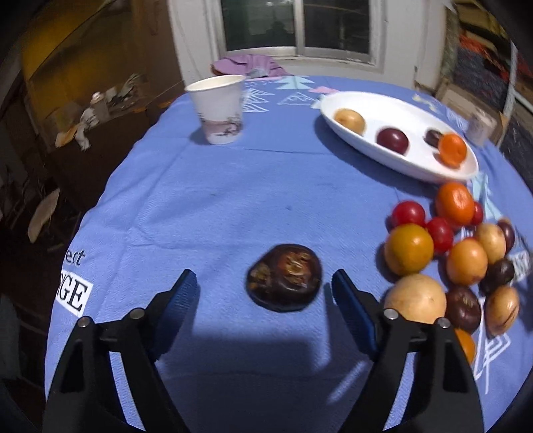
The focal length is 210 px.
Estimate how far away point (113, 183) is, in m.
0.214
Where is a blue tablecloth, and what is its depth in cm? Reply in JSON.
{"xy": [233, 187], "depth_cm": 19.2}
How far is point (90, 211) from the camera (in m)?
0.178
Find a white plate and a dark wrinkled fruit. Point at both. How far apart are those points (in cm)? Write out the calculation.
White plate: pixel (373, 100), depth ≈ 29.1 cm
Dark wrinkled fruit: pixel (284, 277), depth ≈ 10.5 cm
Gap in the image plane ≈ 31.8 cm
Depth gap = 29.1 - 10.5 = 18.6 cm
Distance = √(gap in the image plane² + depth gap²) = √(31.8² + 18.6²) = 36.8 cm
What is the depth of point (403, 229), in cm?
11.4
